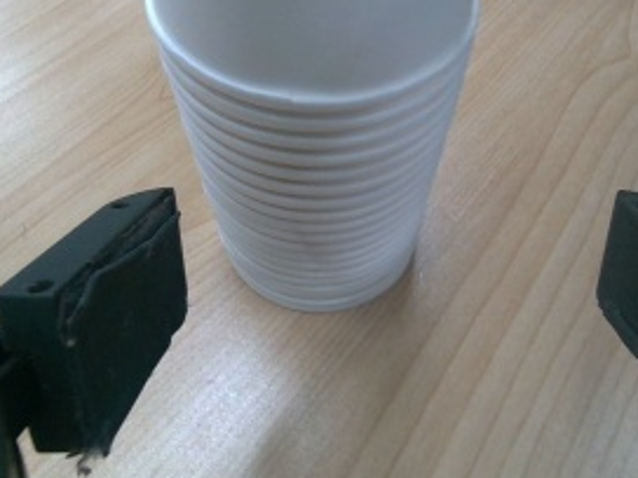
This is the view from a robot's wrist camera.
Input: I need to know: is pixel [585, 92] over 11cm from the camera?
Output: yes
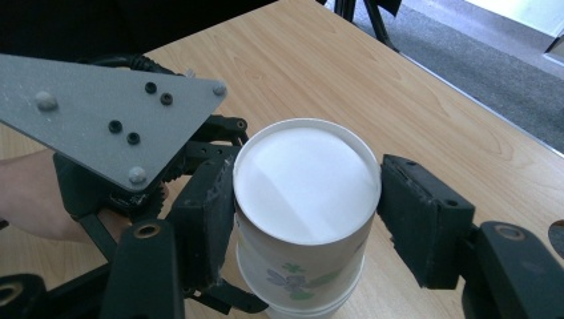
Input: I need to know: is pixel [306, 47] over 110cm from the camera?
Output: no
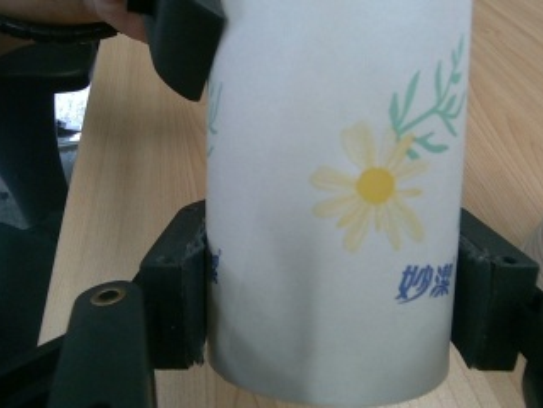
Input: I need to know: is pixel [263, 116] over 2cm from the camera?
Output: yes
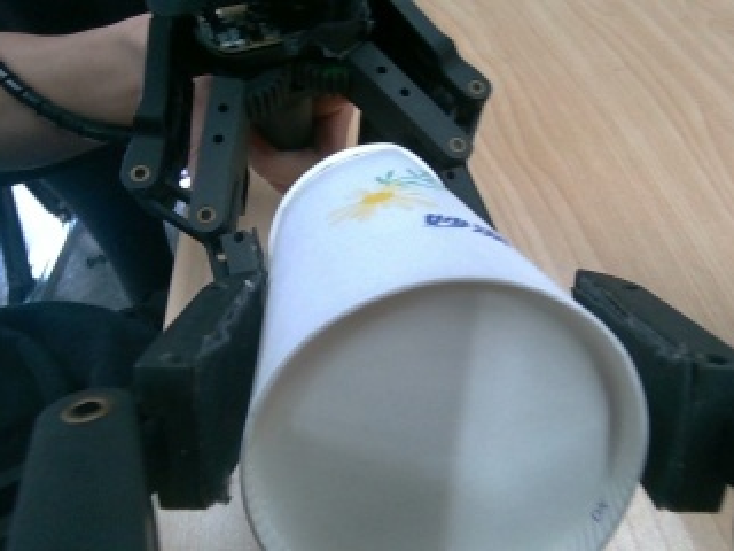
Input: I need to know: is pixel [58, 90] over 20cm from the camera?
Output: yes
